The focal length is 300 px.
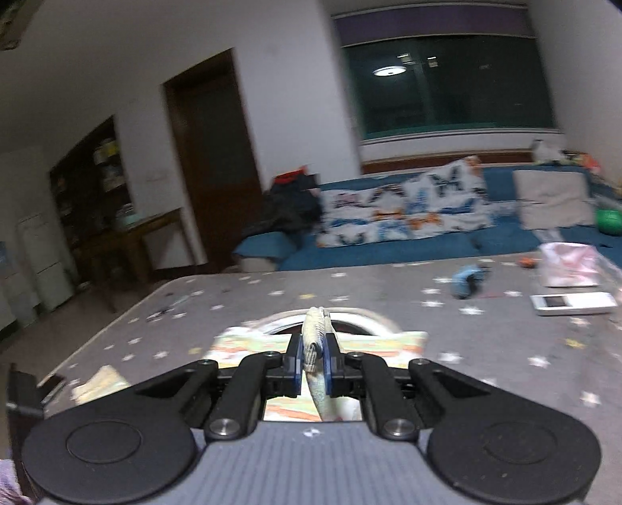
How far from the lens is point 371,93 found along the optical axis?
2525 millimetres

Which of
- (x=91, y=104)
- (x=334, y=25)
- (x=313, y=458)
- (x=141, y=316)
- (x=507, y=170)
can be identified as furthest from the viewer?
(x=91, y=104)

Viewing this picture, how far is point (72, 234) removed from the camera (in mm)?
3514

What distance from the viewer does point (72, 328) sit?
2362mm

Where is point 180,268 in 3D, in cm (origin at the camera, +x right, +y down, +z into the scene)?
(-145.0, 16.6, 306.1)

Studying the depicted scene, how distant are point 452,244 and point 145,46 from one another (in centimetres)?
340.4

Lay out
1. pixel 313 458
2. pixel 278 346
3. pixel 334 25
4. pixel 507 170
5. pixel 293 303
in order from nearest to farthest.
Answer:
pixel 313 458
pixel 278 346
pixel 293 303
pixel 507 170
pixel 334 25

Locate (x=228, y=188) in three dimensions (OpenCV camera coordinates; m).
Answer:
(-0.751, -0.588, 2.608)

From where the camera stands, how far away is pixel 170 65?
223.3cm

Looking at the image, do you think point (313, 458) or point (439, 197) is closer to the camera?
point (313, 458)

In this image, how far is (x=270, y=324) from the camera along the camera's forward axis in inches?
20.72

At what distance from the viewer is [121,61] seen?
2331 mm

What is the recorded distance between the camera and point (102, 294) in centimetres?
315.5

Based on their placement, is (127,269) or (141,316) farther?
(127,269)

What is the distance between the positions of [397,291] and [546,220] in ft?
5.490

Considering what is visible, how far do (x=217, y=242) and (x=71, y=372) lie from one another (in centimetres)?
241.7

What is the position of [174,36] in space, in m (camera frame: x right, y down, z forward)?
(-1.329, -2.154, 2.102)

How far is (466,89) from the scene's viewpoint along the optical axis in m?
2.236

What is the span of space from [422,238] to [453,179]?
474 mm

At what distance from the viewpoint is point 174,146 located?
2.526 m

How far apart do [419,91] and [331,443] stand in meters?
3.004

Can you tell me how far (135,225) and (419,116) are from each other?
2821 mm

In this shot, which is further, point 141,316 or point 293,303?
point 141,316
